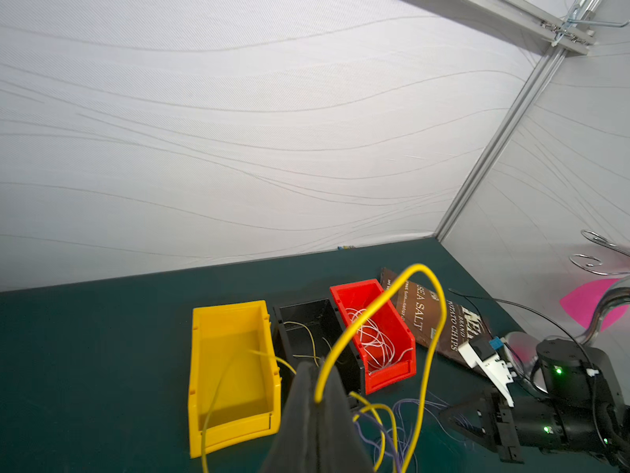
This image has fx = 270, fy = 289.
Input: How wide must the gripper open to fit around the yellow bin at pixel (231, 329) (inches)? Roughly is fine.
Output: 5 in
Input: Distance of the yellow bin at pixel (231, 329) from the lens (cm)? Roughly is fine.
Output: 48 cm
